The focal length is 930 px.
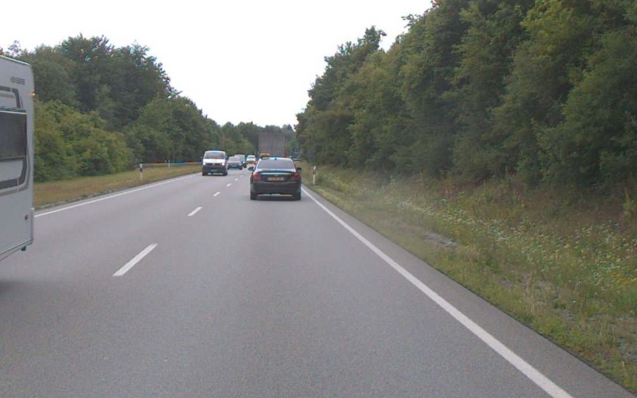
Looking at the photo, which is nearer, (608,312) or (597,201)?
(608,312)

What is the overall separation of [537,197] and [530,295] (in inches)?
550

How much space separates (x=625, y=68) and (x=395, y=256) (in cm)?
727

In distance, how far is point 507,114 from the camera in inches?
1001

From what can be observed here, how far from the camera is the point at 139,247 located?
15490 mm

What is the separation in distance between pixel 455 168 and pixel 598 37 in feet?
45.3

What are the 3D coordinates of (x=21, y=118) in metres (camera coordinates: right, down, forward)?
(-3.45, -0.89, 10.62)

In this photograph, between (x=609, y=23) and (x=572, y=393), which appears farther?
(x=609, y=23)

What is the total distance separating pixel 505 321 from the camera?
893 cm

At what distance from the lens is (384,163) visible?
4848 centimetres

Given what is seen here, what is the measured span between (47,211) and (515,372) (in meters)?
7.27

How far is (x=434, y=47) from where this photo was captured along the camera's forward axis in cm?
3592

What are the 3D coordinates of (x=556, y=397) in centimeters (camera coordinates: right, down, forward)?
(153, 121, 610)

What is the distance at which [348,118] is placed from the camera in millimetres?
68923

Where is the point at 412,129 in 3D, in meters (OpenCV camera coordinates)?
(4.51, -3.23, 44.86)

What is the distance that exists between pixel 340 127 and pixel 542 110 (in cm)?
4431

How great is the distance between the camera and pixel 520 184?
88.4 feet

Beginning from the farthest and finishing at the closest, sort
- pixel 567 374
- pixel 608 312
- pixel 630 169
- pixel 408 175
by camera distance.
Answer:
1. pixel 408 175
2. pixel 630 169
3. pixel 608 312
4. pixel 567 374

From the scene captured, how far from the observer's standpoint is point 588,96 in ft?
64.1

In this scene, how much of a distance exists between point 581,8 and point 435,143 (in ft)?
44.7

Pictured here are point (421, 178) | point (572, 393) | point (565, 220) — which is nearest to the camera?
point (572, 393)

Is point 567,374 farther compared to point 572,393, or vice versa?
point 567,374

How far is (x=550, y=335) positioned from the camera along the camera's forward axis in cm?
828
